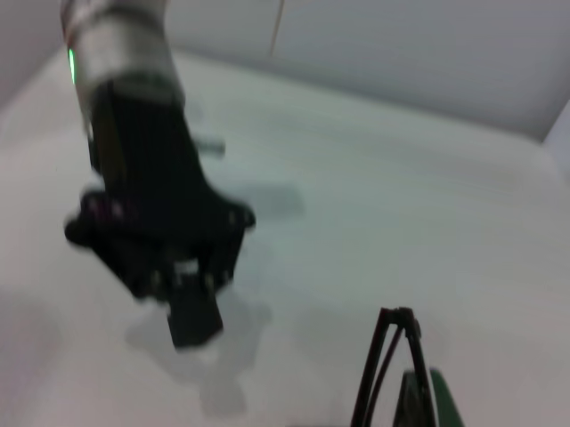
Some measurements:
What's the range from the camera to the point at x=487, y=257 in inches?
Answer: 20.3 inches
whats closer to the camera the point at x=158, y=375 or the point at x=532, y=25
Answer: the point at x=158, y=375
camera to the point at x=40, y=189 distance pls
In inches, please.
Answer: 16.6 inches
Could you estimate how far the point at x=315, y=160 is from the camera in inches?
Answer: 22.5 inches
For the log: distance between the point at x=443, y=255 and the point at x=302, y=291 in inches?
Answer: 6.3 inches
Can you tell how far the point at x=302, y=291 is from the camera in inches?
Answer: 16.2 inches
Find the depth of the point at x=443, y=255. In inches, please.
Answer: 19.7 inches
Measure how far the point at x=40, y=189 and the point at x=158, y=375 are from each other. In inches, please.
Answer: 7.5 inches
